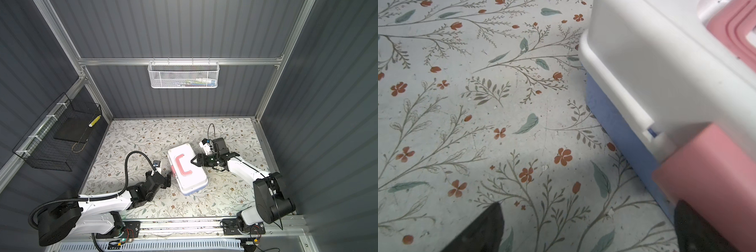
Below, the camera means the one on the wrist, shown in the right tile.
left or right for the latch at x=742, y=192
The lateral correction needed for the latch at x=742, y=192 is to the right.

